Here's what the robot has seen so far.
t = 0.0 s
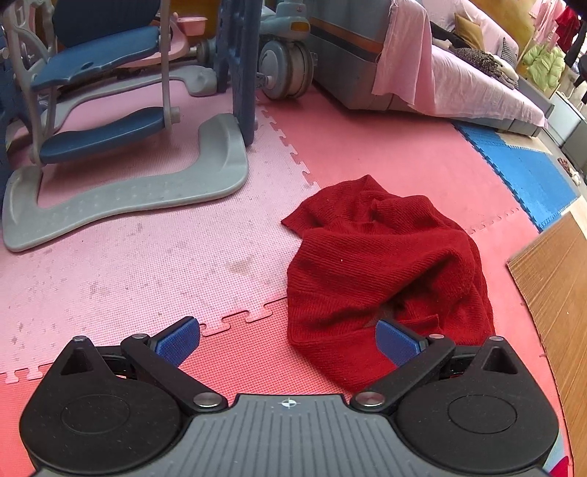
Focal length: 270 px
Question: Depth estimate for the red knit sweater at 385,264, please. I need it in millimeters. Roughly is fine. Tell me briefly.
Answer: Somewhere near 468 millimetres.

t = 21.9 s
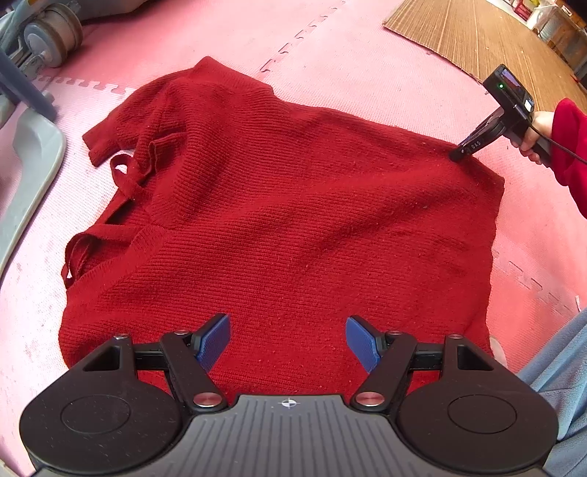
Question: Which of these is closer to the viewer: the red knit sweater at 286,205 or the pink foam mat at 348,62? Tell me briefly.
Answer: Closer: the red knit sweater

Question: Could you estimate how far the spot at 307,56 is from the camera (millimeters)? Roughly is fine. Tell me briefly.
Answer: Approximately 442 millimetres.

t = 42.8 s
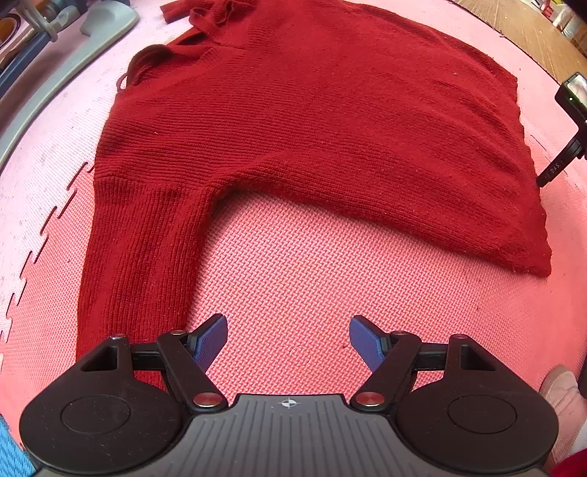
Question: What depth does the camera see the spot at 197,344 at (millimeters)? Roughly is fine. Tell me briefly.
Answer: It's 96 millimetres away.

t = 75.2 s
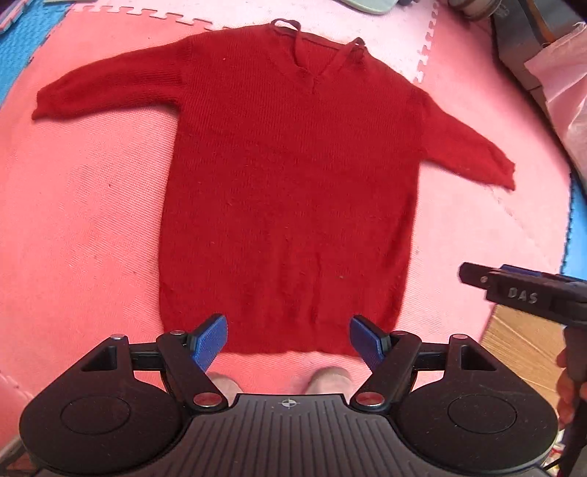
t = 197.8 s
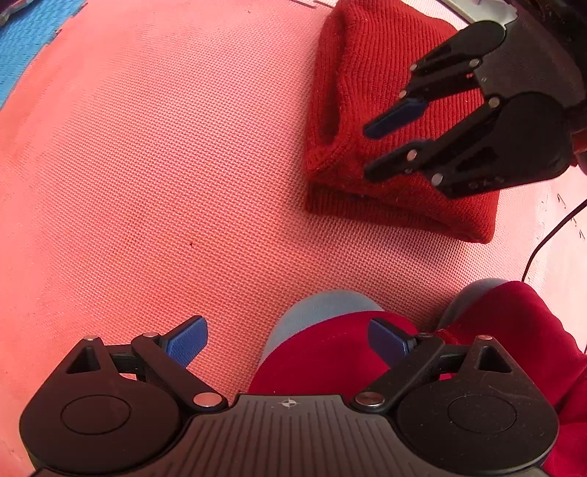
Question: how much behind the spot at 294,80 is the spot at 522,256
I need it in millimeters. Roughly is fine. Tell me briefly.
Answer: About 62 millimetres further away.

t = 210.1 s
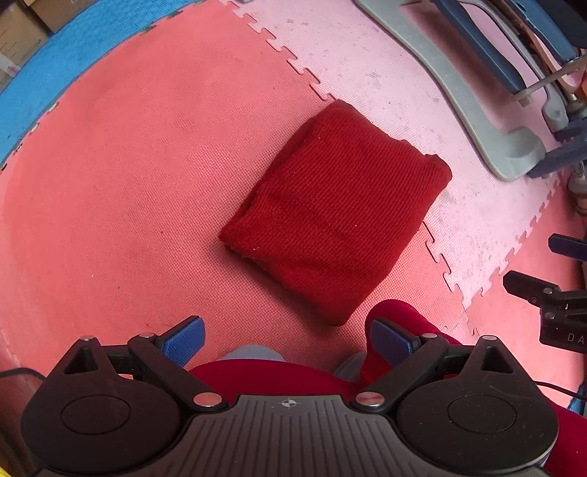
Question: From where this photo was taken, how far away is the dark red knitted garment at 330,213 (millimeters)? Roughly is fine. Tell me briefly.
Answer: Its depth is about 391 millimetres.

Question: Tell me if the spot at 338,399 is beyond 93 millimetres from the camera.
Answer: no

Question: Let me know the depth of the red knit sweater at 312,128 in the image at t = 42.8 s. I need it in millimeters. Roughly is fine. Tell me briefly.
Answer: About 314 millimetres.

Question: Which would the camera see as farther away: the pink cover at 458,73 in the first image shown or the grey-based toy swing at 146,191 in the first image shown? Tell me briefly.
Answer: The more distant is the pink cover.

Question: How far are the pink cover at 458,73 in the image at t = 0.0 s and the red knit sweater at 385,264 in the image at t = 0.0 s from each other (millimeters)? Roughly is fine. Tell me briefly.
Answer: Approximately 943 millimetres.

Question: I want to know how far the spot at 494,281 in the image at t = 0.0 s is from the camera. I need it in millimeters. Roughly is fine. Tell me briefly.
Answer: It's roughly 595 millimetres from the lens.

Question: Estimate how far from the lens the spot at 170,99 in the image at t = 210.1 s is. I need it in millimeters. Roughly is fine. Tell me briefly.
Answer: Somewhere near 435 millimetres.

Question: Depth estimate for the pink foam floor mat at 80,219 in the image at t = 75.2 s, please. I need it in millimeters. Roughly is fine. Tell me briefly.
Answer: It's 402 millimetres away.

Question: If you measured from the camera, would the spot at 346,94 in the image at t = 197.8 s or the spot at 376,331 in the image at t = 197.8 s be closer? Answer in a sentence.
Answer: The spot at 376,331 in the image at t = 197.8 s sits closer.

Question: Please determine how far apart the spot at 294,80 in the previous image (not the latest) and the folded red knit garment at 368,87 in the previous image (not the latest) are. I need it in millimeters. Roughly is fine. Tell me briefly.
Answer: Straight line: 110 millimetres.

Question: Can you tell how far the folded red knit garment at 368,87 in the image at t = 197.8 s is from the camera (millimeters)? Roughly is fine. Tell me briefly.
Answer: Approximately 244 millimetres.

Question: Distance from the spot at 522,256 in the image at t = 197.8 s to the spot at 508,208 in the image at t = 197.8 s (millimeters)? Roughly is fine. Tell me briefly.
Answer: About 97 millimetres, straight-line.

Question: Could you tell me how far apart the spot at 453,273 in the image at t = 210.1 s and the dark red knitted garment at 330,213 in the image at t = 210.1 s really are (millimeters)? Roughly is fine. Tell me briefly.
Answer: ~319 millimetres

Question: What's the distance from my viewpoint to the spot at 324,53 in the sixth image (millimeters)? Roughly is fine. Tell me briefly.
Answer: It's roughly 468 millimetres from the lens.

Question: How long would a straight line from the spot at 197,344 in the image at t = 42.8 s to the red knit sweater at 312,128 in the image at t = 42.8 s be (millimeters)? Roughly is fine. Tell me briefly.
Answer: Straight line: 290 millimetres.

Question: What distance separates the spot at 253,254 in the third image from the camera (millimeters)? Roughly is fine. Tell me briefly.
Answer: About 282 millimetres from the camera.

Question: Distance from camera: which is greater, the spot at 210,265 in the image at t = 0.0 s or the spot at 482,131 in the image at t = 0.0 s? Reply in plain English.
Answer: The spot at 482,131 in the image at t = 0.0 s, I'd say.

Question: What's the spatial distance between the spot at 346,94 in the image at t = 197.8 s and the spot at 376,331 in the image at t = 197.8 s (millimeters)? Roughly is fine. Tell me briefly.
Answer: Around 236 millimetres, point to point.

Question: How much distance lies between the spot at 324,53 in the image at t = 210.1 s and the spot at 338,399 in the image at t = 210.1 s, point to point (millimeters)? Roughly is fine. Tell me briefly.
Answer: 614 millimetres or so.

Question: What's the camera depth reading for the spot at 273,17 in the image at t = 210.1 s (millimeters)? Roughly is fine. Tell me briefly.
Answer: That's 457 millimetres.

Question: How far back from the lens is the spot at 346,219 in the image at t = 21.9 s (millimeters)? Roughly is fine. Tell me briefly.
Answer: About 353 millimetres from the camera.

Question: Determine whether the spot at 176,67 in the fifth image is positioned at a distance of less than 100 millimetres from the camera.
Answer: no

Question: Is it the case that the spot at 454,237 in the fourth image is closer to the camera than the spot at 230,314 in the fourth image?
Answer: no

